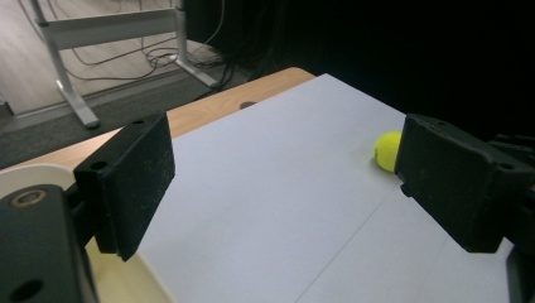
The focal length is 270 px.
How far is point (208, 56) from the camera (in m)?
2.28
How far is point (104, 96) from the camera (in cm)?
166.7
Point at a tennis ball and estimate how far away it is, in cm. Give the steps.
Location: (386, 143)
Opposite edges: (382, 167), (390, 131)
Apparent size = sqrt((390 - 382)**2 + (167 - 131)**2) = 37 px
True size ~ 5.9 cm
Depth = focal length * true size / apparent size = 270 * 5.9 / 37 = 43.1 cm
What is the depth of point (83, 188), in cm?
6.7
